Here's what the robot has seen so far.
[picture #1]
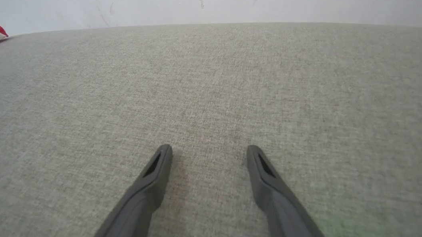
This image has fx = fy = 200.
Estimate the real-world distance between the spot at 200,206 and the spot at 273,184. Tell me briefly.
Looks like 0.033 m.

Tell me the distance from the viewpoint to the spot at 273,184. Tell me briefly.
Somewhere near 0.077 m.

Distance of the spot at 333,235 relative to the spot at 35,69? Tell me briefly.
It's about 0.293 m.

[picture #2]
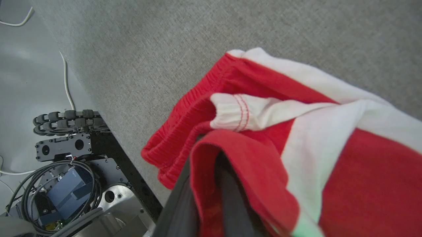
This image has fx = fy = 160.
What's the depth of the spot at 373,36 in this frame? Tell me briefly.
About 0.097 m from the camera.

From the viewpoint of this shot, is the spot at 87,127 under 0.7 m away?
yes

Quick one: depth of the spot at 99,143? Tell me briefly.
Somewhere near 0.363 m.

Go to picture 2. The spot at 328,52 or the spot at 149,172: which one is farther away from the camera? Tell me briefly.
That would be the spot at 149,172.

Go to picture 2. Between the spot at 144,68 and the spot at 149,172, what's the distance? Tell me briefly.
Looks like 0.104 m.

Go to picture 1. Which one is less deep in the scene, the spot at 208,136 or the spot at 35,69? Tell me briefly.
The spot at 208,136 is closer.

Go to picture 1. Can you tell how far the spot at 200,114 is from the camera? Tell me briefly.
Maybe 0.129 m.

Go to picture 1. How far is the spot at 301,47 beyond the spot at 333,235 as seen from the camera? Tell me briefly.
Something like 0.116 m.

